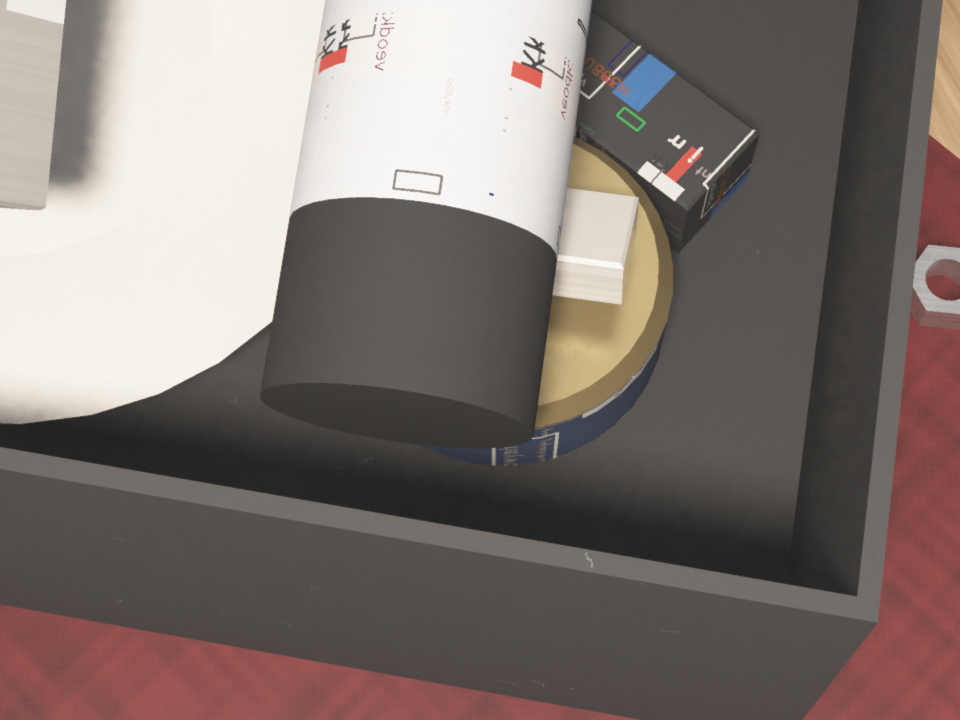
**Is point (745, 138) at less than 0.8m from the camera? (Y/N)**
Y

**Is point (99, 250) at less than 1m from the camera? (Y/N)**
Y

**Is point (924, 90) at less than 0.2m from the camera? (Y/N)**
N

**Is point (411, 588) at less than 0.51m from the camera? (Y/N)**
Y

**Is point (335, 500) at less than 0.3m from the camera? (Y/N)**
N

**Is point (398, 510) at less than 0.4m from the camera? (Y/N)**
N

